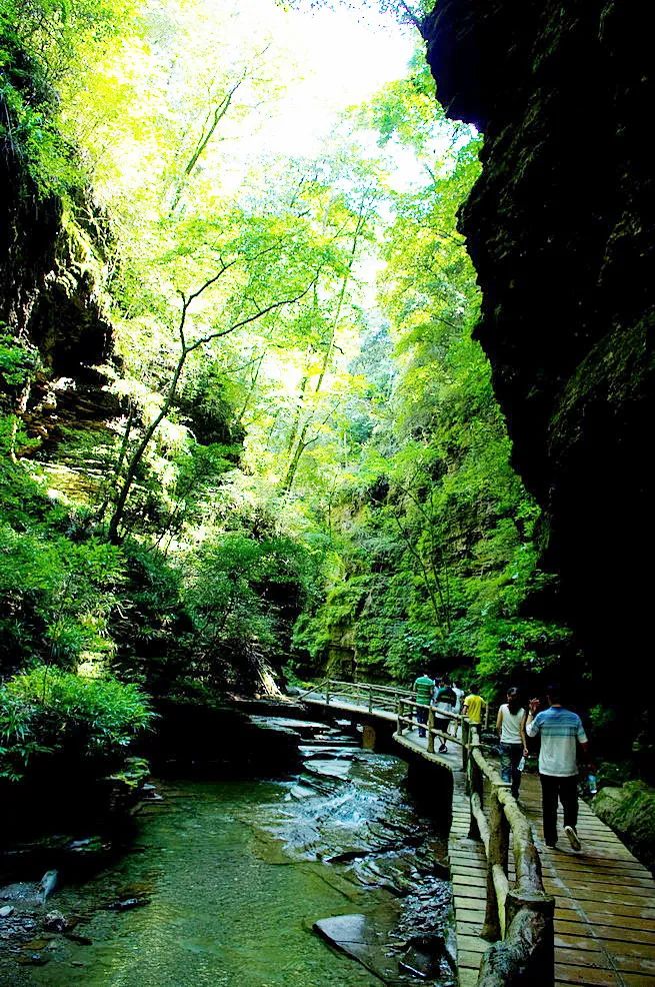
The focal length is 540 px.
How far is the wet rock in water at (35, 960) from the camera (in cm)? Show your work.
Endpoints: (19, 960), (48, 960)
Physical size ≈ 28.4 cm
Size in pixels = 48 − 19 = 29 px
Distance = focal length × physical size ÷ size in pixels = 540 × 28.4 ÷ 29 = 528.8 cm
